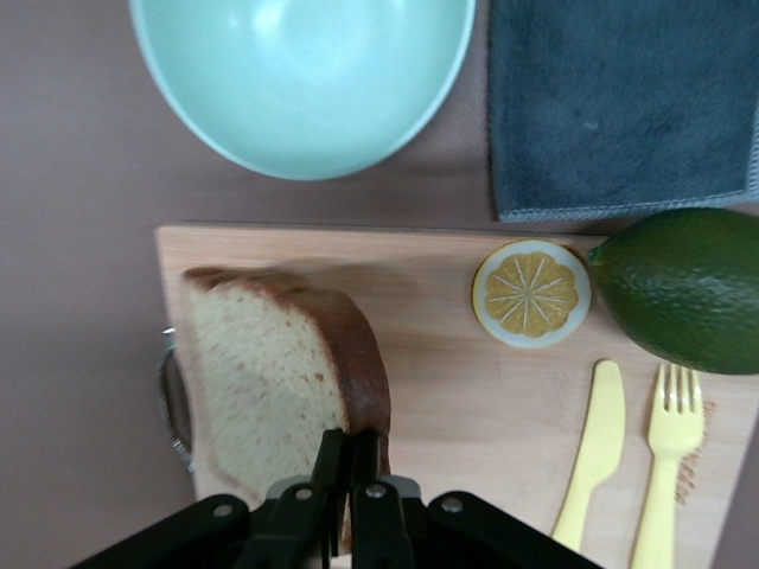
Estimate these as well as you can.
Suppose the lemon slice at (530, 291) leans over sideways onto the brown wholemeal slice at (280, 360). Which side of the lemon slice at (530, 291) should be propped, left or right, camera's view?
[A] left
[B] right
A
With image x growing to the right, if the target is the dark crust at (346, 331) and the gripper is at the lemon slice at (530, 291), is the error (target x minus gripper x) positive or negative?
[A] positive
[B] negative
B
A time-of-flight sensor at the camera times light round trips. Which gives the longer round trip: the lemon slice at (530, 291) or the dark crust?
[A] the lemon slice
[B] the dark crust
A
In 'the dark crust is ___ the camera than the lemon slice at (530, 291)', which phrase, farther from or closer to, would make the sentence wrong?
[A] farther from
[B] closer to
A
